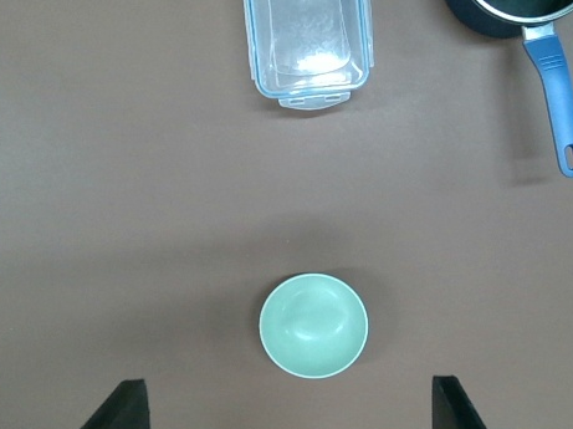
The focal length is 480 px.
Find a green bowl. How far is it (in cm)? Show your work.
Position in the image: (312, 323)
Opposite edges: (260, 325), (367, 325)
Span in the image = 367 - 260 = 107 px
Actual span ≈ 13.8 cm
Depth = focal length × actual span / span in the image = 480 × 13.8 / 107 = 61.9 cm
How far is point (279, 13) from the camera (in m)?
0.54
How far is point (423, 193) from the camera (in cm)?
62.0
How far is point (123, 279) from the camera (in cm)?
63.6
